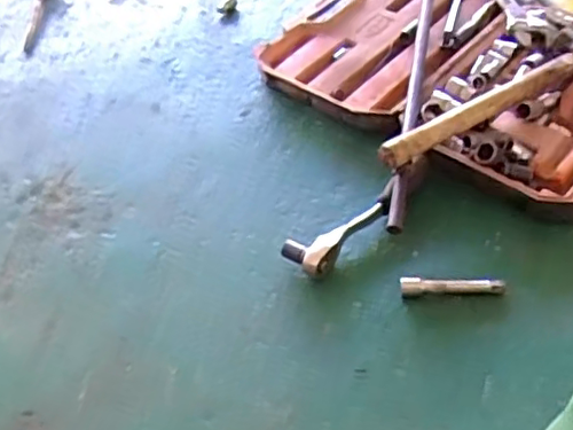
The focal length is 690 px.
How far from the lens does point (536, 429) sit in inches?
27.22

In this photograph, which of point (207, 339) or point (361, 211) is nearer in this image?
point (207, 339)

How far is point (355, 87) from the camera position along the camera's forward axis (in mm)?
1061

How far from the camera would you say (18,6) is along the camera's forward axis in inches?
51.78

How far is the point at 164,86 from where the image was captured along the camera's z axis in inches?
44.55

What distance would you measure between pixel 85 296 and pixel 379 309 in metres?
0.37

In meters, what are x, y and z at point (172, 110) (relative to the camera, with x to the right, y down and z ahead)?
(-0.177, -0.163, 1.100)

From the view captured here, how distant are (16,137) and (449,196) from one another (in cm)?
66.6

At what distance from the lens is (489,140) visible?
896mm

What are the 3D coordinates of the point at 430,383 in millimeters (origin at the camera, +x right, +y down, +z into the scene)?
(158, 185, 742)

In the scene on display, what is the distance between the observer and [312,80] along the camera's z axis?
106.4 cm

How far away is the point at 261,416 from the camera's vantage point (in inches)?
29.16

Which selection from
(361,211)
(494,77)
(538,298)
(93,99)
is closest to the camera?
(538,298)

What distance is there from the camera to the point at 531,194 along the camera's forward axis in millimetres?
865

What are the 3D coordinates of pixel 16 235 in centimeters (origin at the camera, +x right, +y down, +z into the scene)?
(-36.3, 2.9, 95.8)

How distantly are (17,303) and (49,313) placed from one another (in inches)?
1.94

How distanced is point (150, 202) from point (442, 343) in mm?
451

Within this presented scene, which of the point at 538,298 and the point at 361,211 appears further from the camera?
the point at 361,211

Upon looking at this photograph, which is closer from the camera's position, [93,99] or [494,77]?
[494,77]

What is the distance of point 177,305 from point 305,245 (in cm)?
17.4

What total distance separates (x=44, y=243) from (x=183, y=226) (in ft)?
0.61

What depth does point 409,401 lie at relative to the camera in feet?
2.41

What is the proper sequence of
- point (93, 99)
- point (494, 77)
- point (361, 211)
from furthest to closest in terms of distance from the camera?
point (93, 99) > point (494, 77) > point (361, 211)
